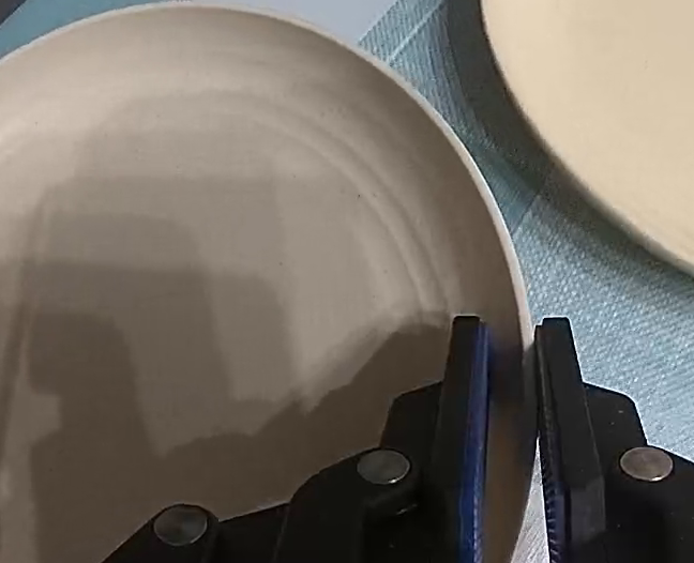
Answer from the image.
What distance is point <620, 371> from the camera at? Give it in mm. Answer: about 151 mm
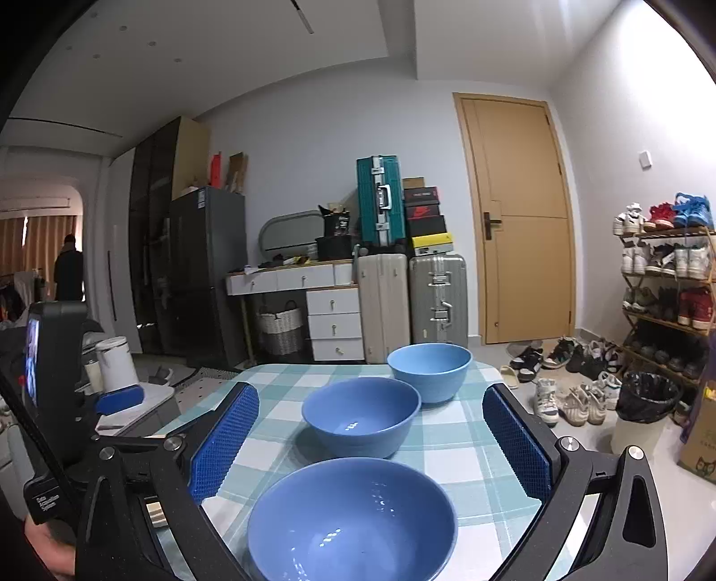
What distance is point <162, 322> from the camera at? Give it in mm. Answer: about 2049 mm
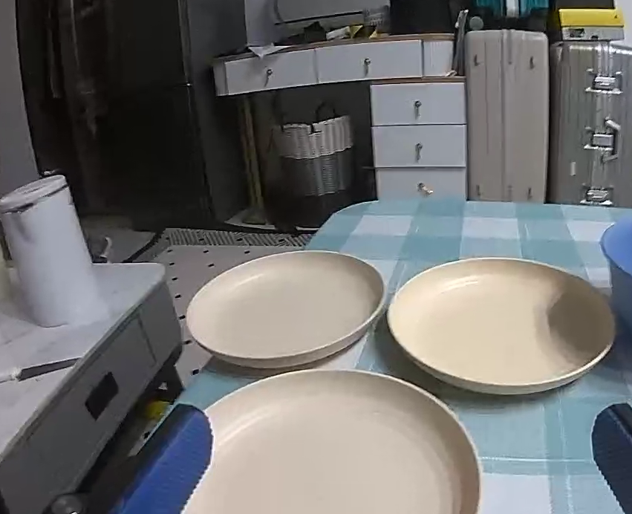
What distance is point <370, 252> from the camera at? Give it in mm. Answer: about 571 mm
